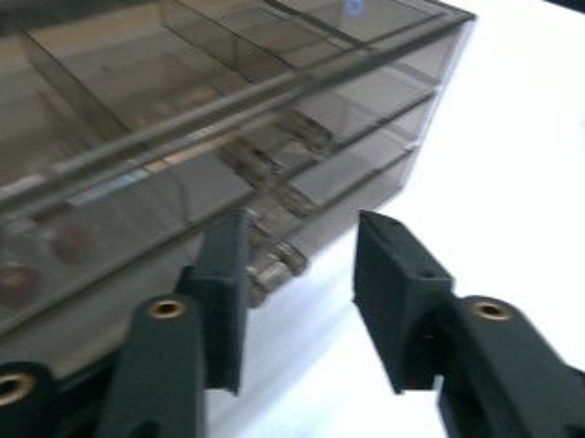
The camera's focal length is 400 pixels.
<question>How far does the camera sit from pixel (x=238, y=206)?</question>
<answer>13.7 centimeters</answer>
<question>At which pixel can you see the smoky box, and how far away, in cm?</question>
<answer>(x=153, y=136), 10.2 centimeters</answer>
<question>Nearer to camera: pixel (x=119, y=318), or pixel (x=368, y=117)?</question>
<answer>Pixel (x=119, y=318)</answer>
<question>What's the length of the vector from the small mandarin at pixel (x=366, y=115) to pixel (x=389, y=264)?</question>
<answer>I'd need a view that shows the small mandarin, and this one doesn't.</answer>
